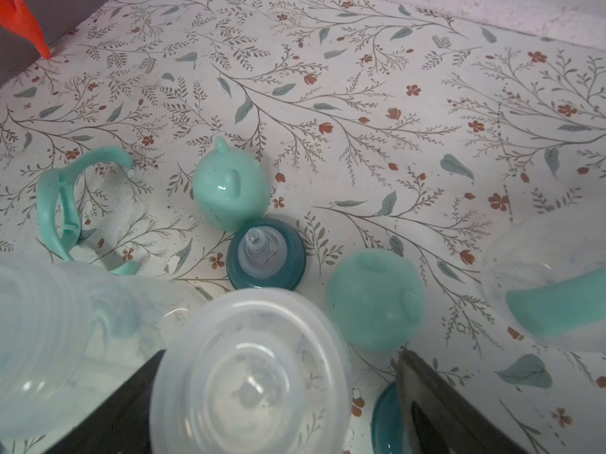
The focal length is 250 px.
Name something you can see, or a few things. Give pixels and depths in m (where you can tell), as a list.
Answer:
- teal collar (266, 254): 0.195 m
- bare clear bottle (4, 346)
- mint cap (230, 186): 0.197 m

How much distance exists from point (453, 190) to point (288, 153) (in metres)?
0.160

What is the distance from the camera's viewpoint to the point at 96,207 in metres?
0.248

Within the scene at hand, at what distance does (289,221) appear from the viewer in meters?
0.236

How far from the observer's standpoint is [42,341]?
0.073 m

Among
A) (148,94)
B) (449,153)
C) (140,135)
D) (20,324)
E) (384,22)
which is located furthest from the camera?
(384,22)

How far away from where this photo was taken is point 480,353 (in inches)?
7.58

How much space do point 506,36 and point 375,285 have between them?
0.355m

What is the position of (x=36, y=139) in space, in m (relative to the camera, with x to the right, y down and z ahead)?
(-0.328, -0.101, 0.287)

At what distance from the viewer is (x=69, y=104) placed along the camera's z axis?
1.010 feet

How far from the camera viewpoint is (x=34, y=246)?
0.234 m

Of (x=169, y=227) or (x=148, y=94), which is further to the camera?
(x=148, y=94)

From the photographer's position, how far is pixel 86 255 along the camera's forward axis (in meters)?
0.229

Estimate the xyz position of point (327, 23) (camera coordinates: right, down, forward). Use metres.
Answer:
(0.032, -0.260, 0.345)

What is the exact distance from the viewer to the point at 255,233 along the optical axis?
19.6 centimetres

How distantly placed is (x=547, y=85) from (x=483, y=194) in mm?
158

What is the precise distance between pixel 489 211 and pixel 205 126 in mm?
296

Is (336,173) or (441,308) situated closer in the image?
(441,308)
